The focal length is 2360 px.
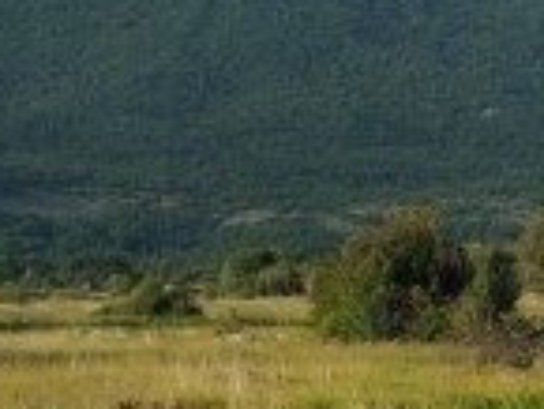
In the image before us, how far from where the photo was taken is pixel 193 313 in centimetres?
6710

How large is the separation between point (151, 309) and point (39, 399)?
117 feet

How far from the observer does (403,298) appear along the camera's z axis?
168 ft

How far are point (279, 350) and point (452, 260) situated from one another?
841cm

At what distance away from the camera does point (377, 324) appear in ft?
166

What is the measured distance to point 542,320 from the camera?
55665mm

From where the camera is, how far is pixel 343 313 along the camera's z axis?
51.1 meters

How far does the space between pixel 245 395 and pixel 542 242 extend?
32.5 m

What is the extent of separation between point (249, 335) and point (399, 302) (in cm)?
363

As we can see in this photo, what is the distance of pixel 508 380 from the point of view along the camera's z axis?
35.2m

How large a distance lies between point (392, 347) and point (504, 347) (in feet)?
18.5

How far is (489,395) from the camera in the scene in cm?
3100

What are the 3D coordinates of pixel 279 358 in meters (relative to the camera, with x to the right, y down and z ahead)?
(0.13, 2.76, 42.51)

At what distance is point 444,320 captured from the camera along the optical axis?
49627 mm

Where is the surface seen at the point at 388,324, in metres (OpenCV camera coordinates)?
(2.47, 2.56, 50.74)

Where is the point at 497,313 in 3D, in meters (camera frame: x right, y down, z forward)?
(4.57, 2.21, 48.53)

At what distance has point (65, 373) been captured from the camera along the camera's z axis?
35.7 m
